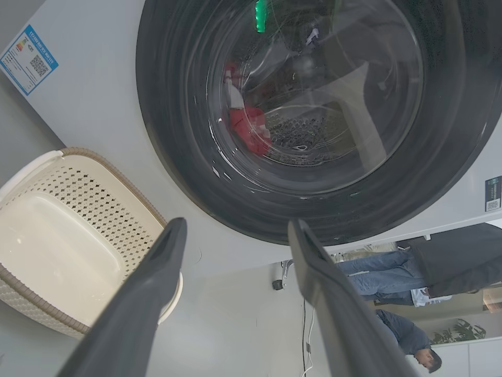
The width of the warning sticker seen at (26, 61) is 7 centimeters.
